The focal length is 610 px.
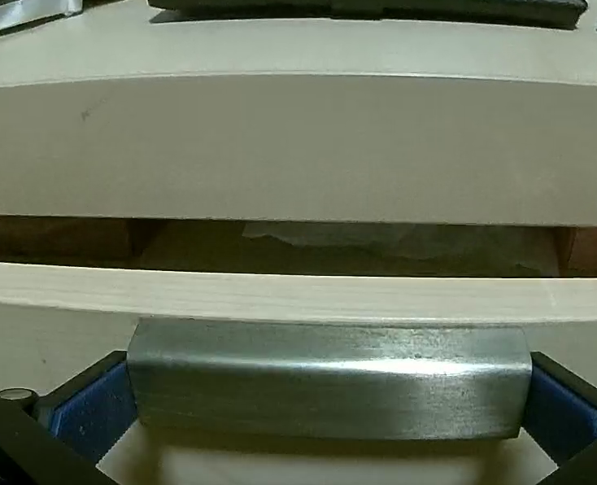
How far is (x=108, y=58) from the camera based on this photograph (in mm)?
180

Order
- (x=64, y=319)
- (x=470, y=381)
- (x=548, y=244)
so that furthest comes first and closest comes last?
(x=548, y=244)
(x=64, y=319)
(x=470, y=381)

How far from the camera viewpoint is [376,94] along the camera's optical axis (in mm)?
159

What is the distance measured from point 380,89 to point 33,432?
120 millimetres

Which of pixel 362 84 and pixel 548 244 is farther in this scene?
pixel 548 244

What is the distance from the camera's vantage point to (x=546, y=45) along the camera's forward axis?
18.0 centimetres

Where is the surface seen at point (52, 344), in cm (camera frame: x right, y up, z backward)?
(-6.4, -2.7, -14.8)

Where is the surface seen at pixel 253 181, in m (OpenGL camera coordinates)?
(-0.013, 0.018, -0.177)

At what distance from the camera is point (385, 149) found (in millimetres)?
167

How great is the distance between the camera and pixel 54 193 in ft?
0.610

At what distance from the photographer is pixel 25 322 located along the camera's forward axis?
0.478 feet

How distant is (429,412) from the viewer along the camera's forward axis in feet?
0.405

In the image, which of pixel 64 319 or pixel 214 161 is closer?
pixel 64 319

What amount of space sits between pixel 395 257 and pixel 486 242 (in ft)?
0.104

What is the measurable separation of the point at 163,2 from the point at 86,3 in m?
0.080

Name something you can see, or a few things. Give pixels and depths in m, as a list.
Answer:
- metal handle [326, 381]: 0.122 m
- cabinet [320, 141]: 0.168 m

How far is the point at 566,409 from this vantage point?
106 millimetres

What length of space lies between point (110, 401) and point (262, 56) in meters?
0.106
